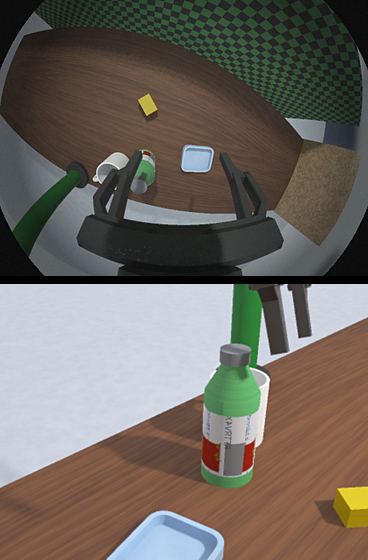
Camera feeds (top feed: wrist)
| the block at (147, 104) z distance from camera | 11.2 inches. |
| distance camera to the bottle at (144, 172) | 8.2 inches. |
| depth to the tray at (196, 158) | 14.1 inches. |
